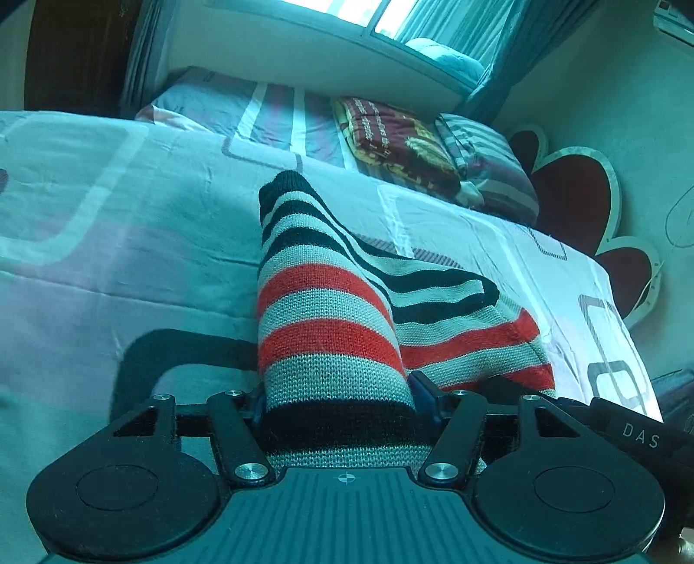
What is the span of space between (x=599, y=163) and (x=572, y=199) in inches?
10.67

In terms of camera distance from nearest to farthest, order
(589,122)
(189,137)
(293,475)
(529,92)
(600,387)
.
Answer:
(293,475) → (189,137) → (600,387) → (589,122) → (529,92)

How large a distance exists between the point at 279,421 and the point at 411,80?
195.0 cm

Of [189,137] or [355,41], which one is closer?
[189,137]

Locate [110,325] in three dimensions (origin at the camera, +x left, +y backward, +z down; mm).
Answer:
(169, -184, 16)

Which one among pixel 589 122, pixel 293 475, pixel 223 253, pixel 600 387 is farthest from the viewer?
pixel 589 122

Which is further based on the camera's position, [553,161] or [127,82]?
[553,161]

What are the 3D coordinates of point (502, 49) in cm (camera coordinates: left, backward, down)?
(-90.9, -128.7, -148.4)

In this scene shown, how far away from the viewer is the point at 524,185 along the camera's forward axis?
1349 millimetres

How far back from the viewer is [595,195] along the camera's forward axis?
1.23m

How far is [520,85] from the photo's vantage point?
145.3 cm

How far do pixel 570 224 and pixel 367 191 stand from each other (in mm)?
1514

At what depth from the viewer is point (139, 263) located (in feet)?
0.73

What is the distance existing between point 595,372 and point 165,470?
597mm

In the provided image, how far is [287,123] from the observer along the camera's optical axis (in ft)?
3.69

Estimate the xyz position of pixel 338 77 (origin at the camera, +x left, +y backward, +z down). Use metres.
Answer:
(0.048, -1.425, -1.209)

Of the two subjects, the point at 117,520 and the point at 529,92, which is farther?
the point at 529,92

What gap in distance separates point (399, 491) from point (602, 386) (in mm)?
567

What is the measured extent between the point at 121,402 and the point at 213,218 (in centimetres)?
19.1

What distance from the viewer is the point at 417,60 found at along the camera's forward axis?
140.9cm

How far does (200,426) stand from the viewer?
8.7 cm

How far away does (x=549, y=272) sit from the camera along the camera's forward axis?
530 millimetres

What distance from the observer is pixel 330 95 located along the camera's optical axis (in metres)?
1.50
